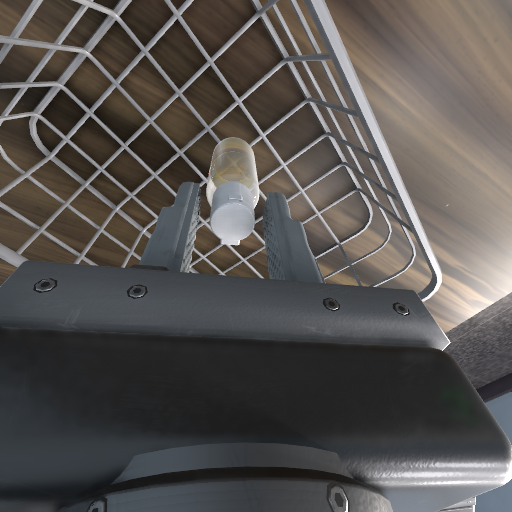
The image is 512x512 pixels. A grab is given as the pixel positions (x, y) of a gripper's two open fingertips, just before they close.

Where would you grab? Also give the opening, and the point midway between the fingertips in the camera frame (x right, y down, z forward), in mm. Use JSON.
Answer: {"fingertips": [[194, 194], [269, 196]], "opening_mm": 44, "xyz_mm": [-14, -35, 164]}

